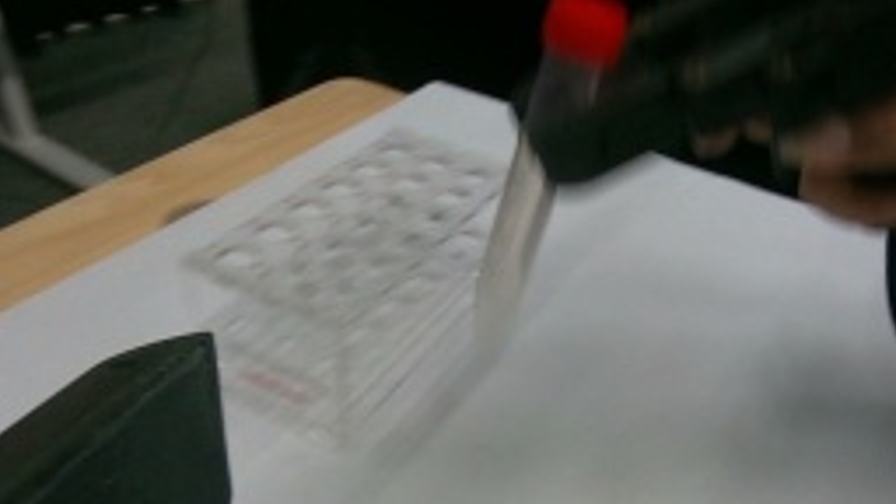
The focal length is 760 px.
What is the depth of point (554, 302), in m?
0.435
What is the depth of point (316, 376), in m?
0.346
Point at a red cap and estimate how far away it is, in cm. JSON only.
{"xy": [586, 15], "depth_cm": 19.7}
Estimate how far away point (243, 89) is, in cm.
199.6
